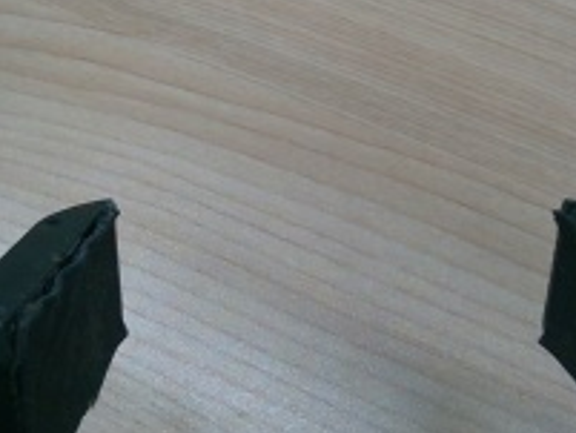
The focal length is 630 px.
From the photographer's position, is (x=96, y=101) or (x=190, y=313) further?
(x=96, y=101)

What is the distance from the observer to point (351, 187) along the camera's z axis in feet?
0.532

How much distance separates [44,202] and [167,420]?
2.58 inches

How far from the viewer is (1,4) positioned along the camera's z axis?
19.7cm

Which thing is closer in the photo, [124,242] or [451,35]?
[124,242]

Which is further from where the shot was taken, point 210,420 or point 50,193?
point 50,193

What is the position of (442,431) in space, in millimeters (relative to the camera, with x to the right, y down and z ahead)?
(32, 45, 132)

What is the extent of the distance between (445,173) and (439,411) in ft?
0.203

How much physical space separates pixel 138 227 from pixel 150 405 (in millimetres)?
44

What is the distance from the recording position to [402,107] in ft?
0.578

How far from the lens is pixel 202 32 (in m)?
0.191

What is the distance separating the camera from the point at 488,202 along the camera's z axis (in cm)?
16.0

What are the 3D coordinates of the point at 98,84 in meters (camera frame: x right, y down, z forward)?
(-0.055, -0.038, 0.180)

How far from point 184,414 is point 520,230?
0.300 feet

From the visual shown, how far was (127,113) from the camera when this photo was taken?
0.174m

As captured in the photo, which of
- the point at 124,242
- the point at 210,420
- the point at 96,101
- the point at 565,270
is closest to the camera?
the point at 565,270

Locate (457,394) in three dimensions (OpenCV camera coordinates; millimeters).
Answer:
(36, 38, 136)

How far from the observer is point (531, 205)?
6.30 inches

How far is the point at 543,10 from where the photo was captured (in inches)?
7.77

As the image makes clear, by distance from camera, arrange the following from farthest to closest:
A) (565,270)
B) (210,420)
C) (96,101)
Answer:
(96,101) > (210,420) > (565,270)

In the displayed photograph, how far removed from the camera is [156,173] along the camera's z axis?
16.4 cm

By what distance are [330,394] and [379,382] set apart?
0.036 feet

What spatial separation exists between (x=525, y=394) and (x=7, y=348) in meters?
0.111
